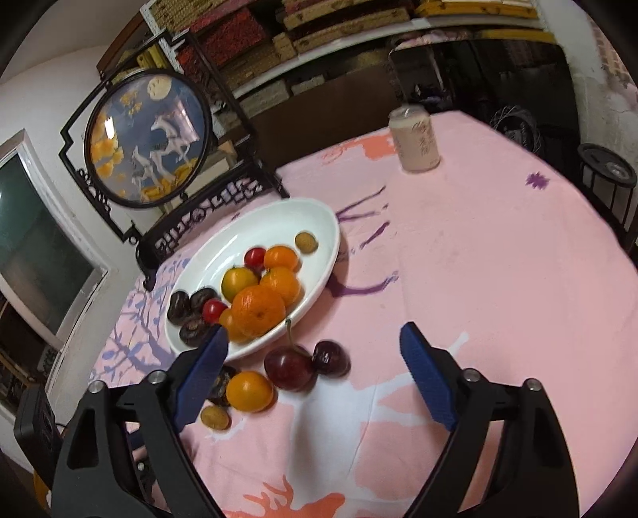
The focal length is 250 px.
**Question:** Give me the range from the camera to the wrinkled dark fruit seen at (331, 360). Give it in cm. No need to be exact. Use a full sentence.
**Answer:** The camera is separated from the wrinkled dark fruit seen at (331, 360) by 16 cm.

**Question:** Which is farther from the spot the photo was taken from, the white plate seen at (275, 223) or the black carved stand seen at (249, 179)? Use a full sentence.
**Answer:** Between the white plate seen at (275, 223) and the black carved stand seen at (249, 179), the greater distance from the camera belongs to the black carved stand.

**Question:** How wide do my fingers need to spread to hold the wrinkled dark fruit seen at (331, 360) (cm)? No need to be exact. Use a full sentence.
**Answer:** The width across the wrinkled dark fruit seen at (331, 360) works out to 3 cm.

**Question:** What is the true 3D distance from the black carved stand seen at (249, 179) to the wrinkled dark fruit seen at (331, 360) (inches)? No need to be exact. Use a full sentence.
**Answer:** The straight-line distance between the black carved stand seen at (249, 179) and the wrinkled dark fruit seen at (331, 360) is 17 in.

